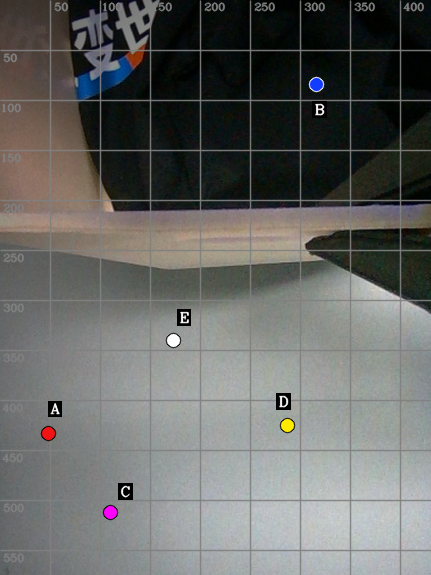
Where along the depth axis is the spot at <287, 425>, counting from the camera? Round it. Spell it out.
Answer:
thirty-five centimetres
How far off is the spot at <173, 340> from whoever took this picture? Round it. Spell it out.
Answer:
thirty-seven centimetres
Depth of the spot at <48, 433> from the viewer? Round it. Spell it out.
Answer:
thirty-nine centimetres
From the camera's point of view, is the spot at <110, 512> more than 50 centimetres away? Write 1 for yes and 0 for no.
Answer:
0
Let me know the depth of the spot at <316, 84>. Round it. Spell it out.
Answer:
twenty-seven centimetres
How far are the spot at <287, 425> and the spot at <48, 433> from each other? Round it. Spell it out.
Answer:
twenty centimetres
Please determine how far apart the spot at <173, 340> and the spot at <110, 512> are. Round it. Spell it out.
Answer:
fifteen centimetres
